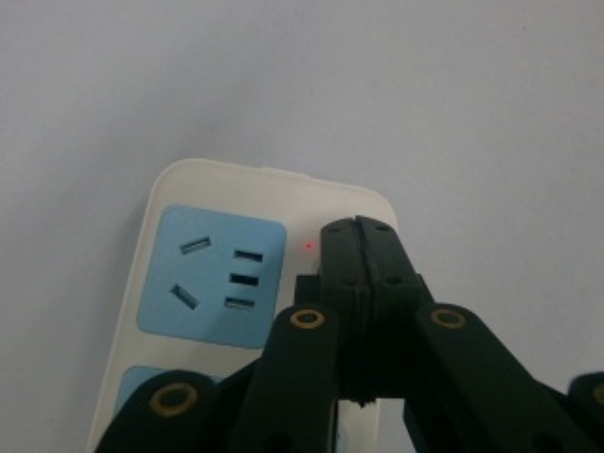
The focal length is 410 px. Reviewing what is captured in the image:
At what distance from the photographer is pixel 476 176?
6.02 inches

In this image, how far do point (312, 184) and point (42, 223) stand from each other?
0.301ft

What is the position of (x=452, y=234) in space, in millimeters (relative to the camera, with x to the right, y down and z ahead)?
(55, 3, 147)

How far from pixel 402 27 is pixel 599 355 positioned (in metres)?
0.14

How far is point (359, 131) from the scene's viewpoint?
15.3 cm

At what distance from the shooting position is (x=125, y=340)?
0.344 ft

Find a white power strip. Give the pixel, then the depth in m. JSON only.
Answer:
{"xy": [201, 284], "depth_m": 0.109}

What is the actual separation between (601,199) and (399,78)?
0.301ft

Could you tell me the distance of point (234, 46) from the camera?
15.7 cm

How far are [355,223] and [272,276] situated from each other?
0.03 meters

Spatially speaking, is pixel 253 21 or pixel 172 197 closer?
pixel 172 197

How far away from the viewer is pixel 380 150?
5.99 inches

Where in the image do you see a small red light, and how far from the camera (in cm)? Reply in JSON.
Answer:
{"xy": [308, 248], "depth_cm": 11.4}

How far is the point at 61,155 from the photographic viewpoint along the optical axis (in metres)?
0.14

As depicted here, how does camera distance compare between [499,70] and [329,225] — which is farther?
[499,70]

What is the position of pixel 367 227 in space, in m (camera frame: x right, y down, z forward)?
(0.015, 0.000, 0.095)

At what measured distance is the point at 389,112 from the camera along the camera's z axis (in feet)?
0.51

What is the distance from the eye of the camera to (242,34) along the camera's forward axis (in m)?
0.16

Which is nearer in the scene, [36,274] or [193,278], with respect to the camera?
[193,278]
